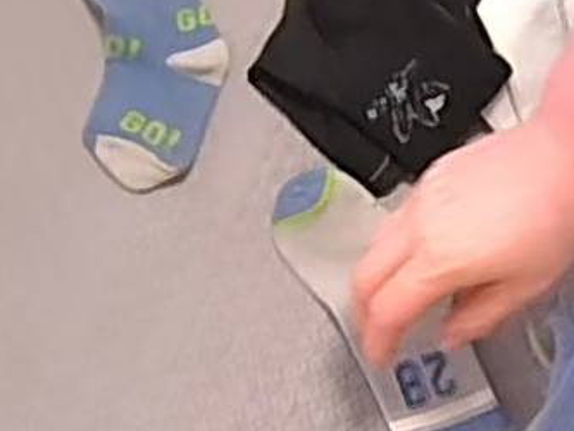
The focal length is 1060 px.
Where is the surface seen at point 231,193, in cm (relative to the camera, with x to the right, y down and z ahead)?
(-3.2, -1.2, 61.1)

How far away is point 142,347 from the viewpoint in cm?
58.5

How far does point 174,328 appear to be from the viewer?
58.9cm

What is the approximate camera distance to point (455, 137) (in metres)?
0.615

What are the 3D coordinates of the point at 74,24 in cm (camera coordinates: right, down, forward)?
(-13.0, -11.6, 64.0)

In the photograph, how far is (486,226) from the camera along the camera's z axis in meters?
0.460

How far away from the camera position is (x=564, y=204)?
0.450 m

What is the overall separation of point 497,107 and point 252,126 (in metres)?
0.146

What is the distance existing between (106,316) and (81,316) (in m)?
0.013

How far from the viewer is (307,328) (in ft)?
1.947

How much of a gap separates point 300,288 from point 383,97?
0.120 meters

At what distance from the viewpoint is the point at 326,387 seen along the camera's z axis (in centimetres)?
58.2

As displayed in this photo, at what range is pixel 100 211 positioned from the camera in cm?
60.2

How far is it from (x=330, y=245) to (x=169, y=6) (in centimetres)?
17.7

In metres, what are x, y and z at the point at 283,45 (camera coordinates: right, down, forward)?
(-0.002, -0.101, 0.630)

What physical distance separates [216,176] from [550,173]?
22.3cm

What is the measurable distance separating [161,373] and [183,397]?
1.8 centimetres

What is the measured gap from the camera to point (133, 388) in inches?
22.74

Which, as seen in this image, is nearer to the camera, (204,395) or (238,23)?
(204,395)
